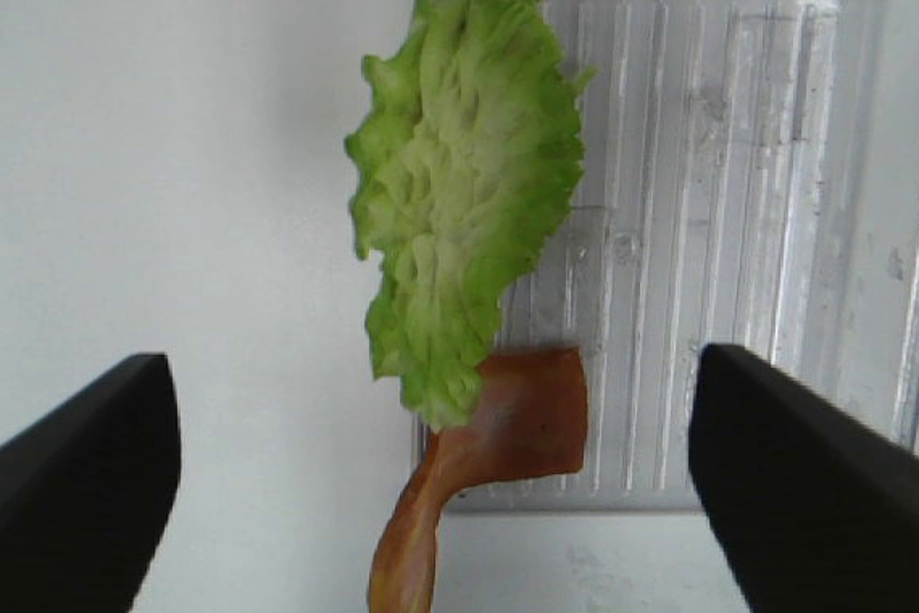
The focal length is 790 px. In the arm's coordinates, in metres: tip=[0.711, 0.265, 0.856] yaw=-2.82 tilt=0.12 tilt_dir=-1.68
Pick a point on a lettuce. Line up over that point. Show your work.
Lettuce: at (468, 181)
Where the gripper would land: (416, 286)
Offset right in the image: about 0.015 m
Offset up in the image: about 0.012 m
Image right, in the arm's axes = (cos(yaw), sin(yaw)) = (cos(-2.82), sin(-2.82)) = (-0.949, -0.316)
Image up, in the arm's axes = (-sin(yaw), cos(yaw)) = (0.316, -0.949)
Move = offset right * image right + offset up * image up = 0.015 * (-0.949, -0.316) + 0.012 * (0.316, -0.949) = (-0.010, -0.016) m
Target = tip + move = (0.711, 0.265) + (-0.010, -0.016) = (0.701, 0.249) m
Distance to move = sqrt((-0.010)^2 + (-0.016)^2) = 0.019 m
Already lined up (within 0.02 m)? 0.019 < 0.02, so yes
